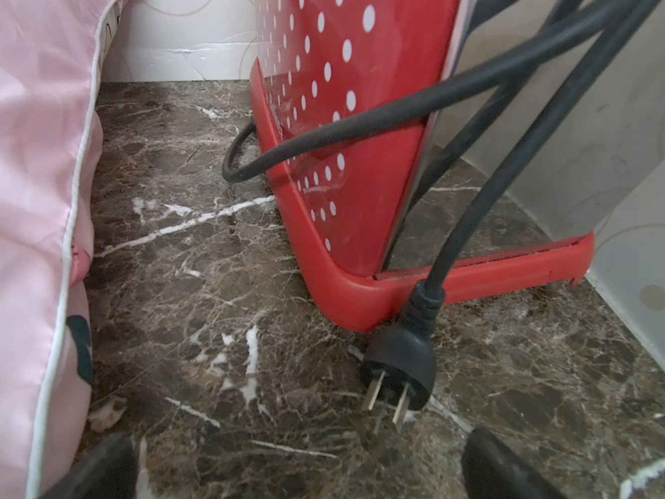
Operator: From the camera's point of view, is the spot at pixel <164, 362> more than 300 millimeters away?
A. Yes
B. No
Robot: B
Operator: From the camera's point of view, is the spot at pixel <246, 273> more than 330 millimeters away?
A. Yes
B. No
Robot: B
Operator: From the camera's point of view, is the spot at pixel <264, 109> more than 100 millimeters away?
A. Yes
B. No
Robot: A
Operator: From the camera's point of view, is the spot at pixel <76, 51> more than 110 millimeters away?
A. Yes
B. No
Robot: A
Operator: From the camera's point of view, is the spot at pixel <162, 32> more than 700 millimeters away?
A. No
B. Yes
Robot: A
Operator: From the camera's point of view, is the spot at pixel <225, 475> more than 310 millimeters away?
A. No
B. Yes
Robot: A
